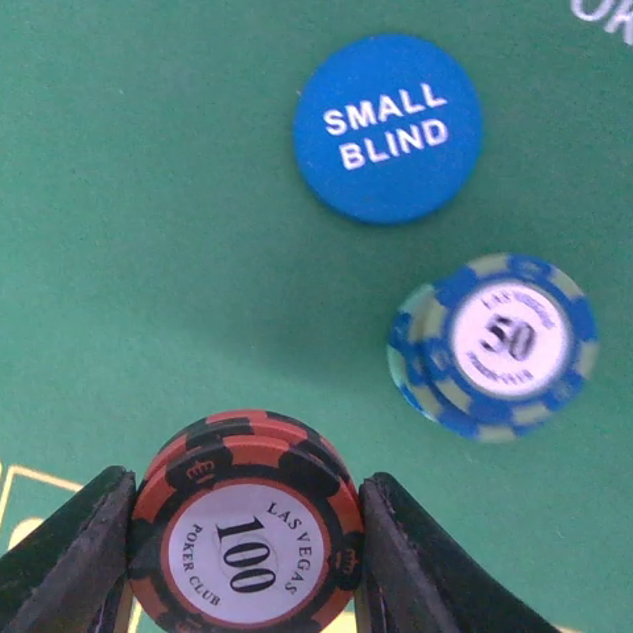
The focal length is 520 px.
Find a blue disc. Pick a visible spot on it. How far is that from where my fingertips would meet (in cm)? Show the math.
Where the fingertips would meet: pixel (250, 498), depth ≈ 9.5 cm
Blue disc: pixel (389, 112), depth ≈ 13.2 cm
Ahead = object depth - fingertip depth = 13.2 - 9.5 = 3.7 cm
Right of the fingertips ≈ 3.6 cm
Down from the fingertips ≈ -8.6 cm
Total distance = sqrt(ahead^2 + right^2 + down^2) = sqrt(3.7^2 + 3.6^2 + (-8.6)^2) = 10.0 cm
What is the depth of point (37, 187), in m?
0.143
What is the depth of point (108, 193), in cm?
14.2
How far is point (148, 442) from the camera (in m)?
0.143
